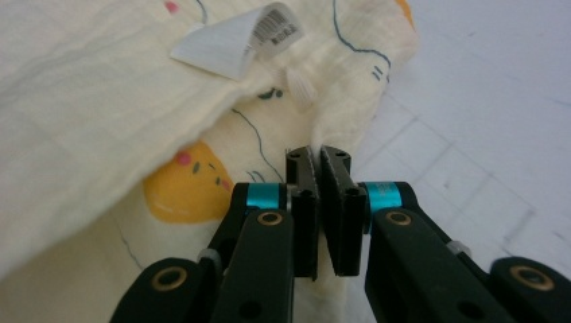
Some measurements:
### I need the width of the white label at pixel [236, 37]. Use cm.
2.5cm

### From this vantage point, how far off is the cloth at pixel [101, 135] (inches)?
4.4in

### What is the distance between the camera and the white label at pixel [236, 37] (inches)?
5.0in

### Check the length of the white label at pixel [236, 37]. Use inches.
2.1in

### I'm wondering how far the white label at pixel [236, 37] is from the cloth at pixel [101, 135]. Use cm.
6.8cm

